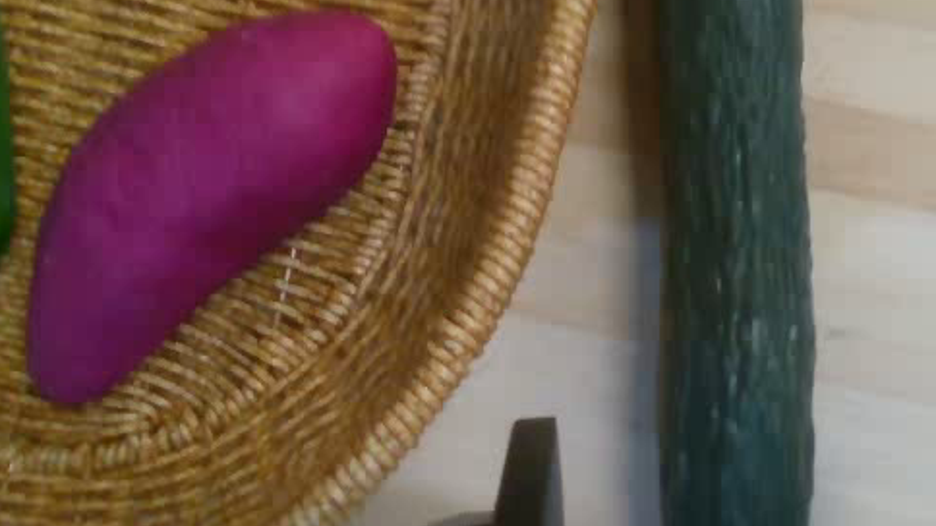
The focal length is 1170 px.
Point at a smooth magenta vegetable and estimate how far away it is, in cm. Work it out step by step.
Location: (231, 149)
Endpoints: (30, 315), (377, 25)
Span in the image = √((377 − 30)² + (315 − 25)²) = 452 px
Actual span ≈ 10.1 cm
Depth = focal length × actual span ÷ span in the image = 1170 × 10.1 ÷ 452 = 26.1 cm
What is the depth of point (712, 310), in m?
0.261
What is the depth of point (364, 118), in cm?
26.2
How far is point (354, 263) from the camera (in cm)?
29.0
